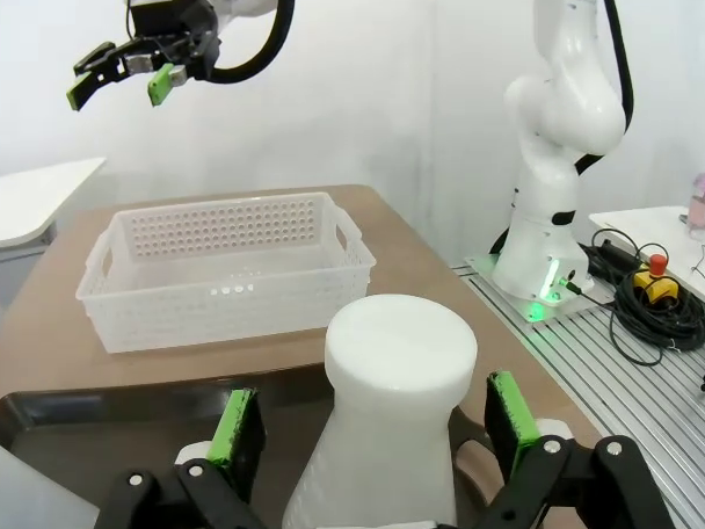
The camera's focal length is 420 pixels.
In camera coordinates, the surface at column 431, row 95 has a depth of 1.34 meters.
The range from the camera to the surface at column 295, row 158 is 1.31 meters.
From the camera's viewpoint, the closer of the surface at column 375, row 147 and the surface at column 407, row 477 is the surface at column 407, row 477.
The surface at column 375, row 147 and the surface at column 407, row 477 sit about 1.34 meters from each other.
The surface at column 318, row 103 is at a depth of 1.25 meters.
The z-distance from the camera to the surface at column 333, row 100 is 1.26 meters.
